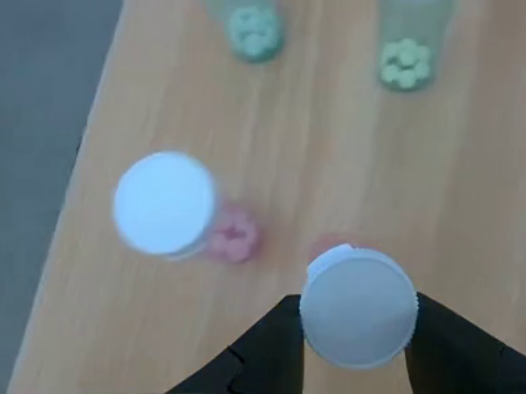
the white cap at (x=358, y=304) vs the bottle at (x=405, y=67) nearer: The white cap.
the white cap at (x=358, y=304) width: 25 millimeters.
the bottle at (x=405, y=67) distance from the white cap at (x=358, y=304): 109 millimeters.
